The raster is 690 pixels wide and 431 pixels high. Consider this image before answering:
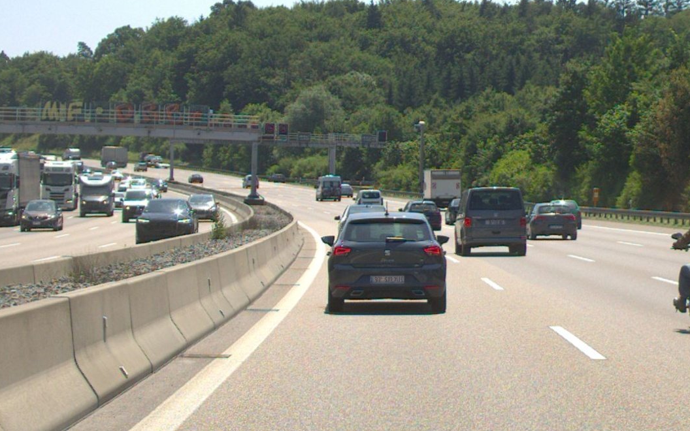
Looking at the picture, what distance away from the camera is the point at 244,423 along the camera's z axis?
612 inches

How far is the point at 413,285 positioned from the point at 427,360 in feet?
27.0

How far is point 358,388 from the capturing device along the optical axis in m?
18.3

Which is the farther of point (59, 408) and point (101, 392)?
point (101, 392)

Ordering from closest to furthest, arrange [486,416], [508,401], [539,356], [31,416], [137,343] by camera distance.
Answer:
[31,416], [486,416], [508,401], [137,343], [539,356]

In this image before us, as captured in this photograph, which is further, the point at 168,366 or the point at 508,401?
the point at 168,366

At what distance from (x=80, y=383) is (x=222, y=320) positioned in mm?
10651

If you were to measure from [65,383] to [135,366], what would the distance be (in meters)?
3.04

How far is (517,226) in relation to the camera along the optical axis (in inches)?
2468

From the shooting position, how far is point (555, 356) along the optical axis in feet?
72.4

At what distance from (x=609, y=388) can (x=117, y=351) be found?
13.2 feet

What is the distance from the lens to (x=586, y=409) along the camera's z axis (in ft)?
54.0

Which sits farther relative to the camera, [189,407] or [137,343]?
[137,343]

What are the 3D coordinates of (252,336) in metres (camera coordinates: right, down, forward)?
(-1.04, 1.36, 25.26)

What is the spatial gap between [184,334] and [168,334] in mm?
1101

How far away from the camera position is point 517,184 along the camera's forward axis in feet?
206

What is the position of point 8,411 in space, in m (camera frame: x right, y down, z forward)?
(-1.95, 1.13, 13.10)

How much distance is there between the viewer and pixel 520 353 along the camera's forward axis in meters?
22.7

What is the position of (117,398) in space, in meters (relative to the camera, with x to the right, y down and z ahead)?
(-1.68, 1.35, 16.65)

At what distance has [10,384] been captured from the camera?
1336 centimetres

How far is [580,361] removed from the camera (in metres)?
21.4

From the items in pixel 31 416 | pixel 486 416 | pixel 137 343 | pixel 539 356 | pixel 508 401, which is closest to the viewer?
pixel 31 416

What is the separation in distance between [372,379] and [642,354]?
418cm
